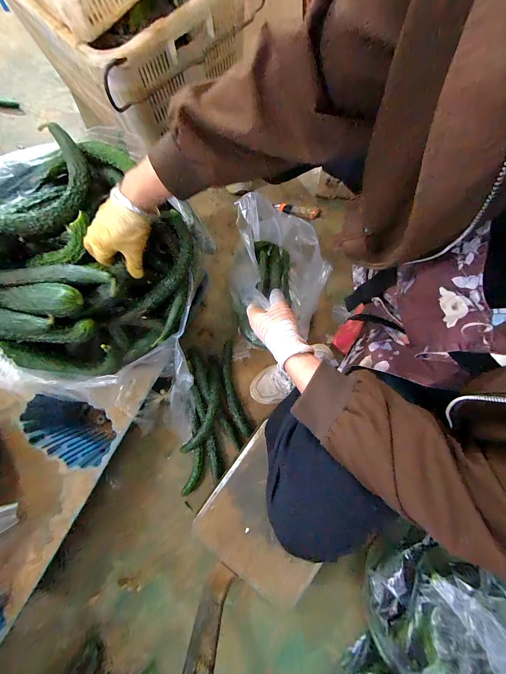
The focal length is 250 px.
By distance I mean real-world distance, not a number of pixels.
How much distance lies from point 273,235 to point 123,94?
0.497 meters

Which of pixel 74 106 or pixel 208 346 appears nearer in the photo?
pixel 208 346

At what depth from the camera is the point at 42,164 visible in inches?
17.54

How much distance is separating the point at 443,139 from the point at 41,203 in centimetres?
57.8

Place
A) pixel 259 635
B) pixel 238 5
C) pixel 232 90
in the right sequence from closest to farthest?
pixel 232 90 < pixel 238 5 < pixel 259 635

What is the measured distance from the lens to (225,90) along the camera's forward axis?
27.2 cm

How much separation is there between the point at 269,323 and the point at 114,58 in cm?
66.0

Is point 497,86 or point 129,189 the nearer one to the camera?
point 497,86

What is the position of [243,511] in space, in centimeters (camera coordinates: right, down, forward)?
(-2.4, 42.6, 60.3)

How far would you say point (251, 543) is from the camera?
0.590 metres

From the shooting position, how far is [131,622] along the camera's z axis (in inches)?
25.01

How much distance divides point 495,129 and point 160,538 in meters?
0.944

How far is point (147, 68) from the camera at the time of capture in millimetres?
580

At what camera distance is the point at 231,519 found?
1.981ft

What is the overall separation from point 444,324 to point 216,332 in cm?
60.2

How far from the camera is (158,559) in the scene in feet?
2.199

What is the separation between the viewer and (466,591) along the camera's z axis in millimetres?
440

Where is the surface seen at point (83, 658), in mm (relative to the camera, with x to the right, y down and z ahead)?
(-418, 793, 610)

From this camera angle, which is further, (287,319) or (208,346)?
(208,346)

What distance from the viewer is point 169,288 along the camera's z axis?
1.526 feet

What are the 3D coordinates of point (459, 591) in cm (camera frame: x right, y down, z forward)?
(36.6, 45.3, 43.9)

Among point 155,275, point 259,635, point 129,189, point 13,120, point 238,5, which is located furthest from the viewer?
point 13,120

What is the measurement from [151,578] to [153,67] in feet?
4.235
